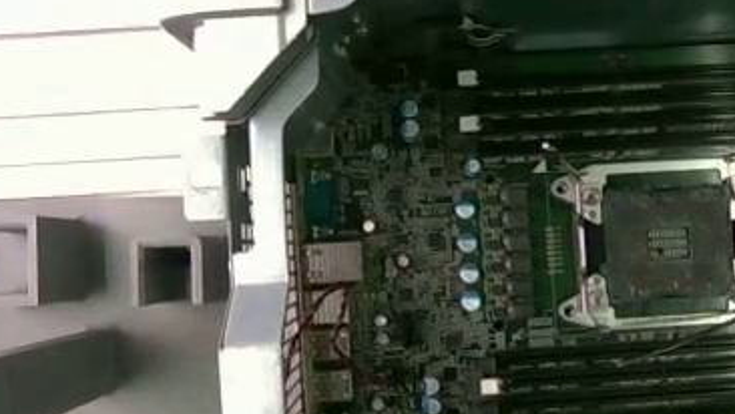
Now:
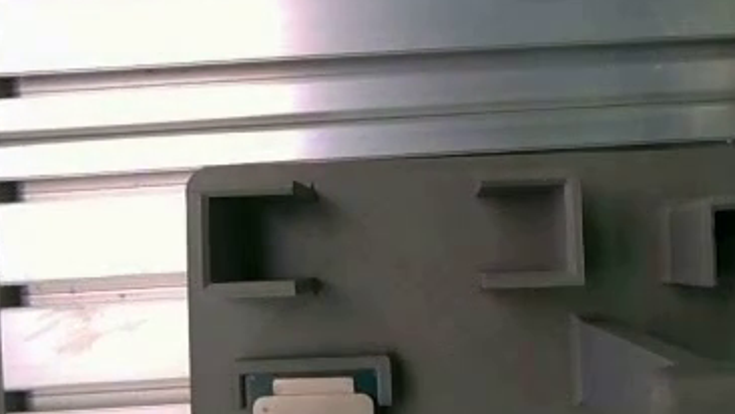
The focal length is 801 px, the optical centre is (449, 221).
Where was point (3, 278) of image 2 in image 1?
out of view
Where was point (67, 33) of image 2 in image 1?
out of view
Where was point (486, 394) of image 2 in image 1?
hidden
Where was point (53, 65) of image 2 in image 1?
out of view
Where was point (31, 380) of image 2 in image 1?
out of view
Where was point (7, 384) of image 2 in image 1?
out of view
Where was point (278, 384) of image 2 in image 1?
out of view
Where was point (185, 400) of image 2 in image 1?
out of view
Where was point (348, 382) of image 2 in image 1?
out of view
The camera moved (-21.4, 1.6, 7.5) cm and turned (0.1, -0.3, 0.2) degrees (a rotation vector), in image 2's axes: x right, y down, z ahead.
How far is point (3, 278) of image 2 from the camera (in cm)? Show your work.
In image 1: out of view, so can't triangulate
Estimated depth ~ 30.1 cm
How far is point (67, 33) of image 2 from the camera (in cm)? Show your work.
In image 1: out of view, so can't triangulate
Estimated depth ~ 30.4 cm
